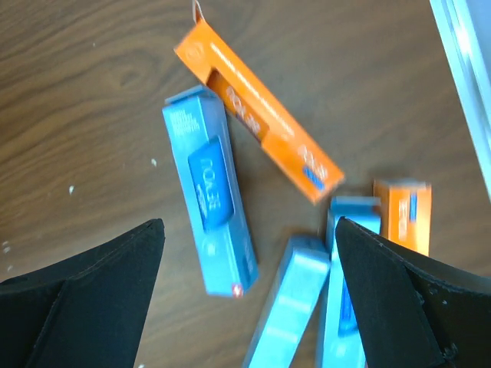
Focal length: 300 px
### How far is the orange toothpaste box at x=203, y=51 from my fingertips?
13.9 centimetres

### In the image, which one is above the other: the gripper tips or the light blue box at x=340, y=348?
the gripper tips

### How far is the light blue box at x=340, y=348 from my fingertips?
17.8 centimetres

